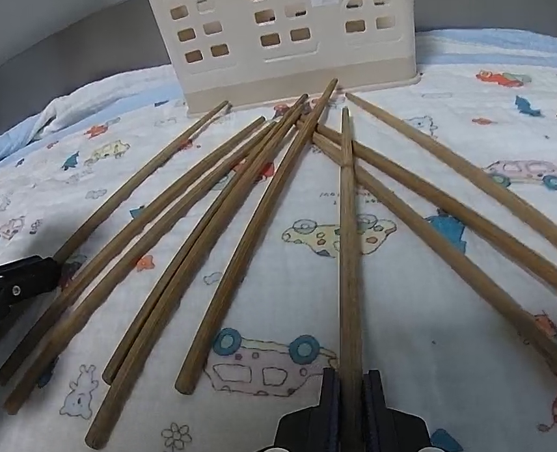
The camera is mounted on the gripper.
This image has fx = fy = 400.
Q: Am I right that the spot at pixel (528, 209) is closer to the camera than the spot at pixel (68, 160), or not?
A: Yes
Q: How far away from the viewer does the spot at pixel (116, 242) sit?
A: 21.9 cm
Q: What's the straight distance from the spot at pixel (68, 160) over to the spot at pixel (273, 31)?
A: 22.1 cm
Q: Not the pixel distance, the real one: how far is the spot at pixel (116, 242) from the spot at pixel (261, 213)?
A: 8.9 cm
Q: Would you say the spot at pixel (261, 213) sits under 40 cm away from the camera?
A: Yes
